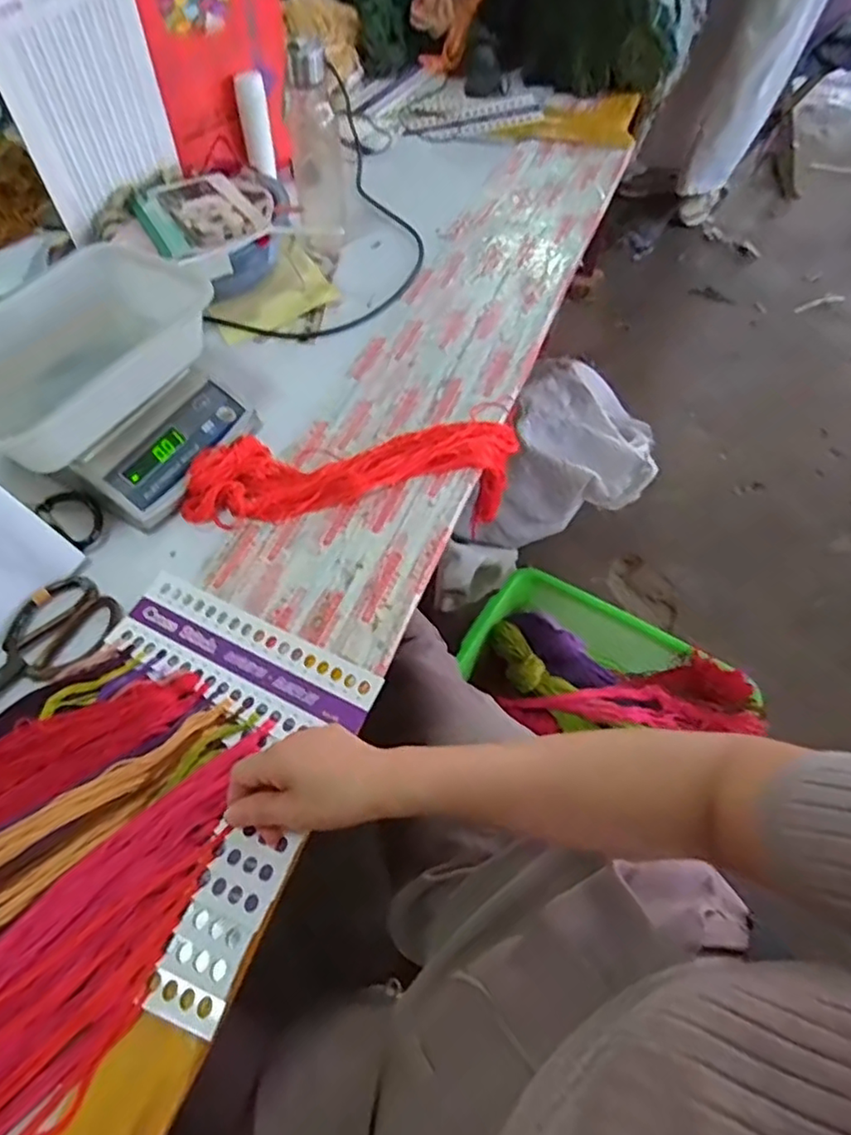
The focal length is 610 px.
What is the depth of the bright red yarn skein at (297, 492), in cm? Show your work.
Endpoints: (189, 476), (507, 472)
Physical span ≈ 35.6 cm
Apparent span = sqrt((507 - 189)^2 + (476 - 472)^2) = 318 px
Depth = focal length * physical span / apparent span = 610 * 35.6 / 318 = 68.3 cm
